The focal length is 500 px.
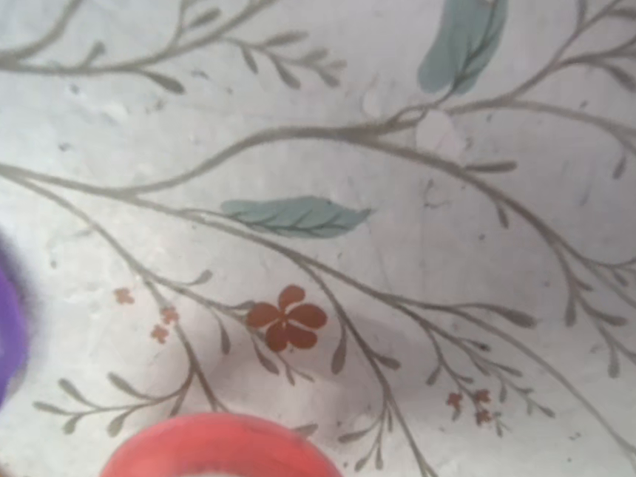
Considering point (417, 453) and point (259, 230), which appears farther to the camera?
point (417, 453)

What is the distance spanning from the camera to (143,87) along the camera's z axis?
3.56 inches

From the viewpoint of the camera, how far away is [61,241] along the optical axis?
9.9 cm

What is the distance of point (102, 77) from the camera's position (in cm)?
9.0

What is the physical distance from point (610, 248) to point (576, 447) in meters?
0.049

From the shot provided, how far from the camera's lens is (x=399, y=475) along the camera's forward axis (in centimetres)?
12.2

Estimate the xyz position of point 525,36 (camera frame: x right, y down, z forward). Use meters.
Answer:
(0.037, -0.033, 0.090)

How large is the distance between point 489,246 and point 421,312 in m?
0.019

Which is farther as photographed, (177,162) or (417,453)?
(417,453)

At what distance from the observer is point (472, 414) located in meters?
0.117

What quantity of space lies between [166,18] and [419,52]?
0.045 metres

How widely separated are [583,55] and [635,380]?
0.233 ft

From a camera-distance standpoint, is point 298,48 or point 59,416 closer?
point 298,48

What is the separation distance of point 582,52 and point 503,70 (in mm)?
14

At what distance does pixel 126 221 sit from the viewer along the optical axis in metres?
0.098

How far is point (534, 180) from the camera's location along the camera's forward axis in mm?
98

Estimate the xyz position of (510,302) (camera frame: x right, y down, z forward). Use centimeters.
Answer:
(4.2, 1.3, 10.7)

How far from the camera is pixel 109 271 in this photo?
10.2 cm

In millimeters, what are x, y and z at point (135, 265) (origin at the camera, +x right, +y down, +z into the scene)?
(-37, 5, 101)

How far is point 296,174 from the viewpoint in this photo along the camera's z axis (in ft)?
0.317
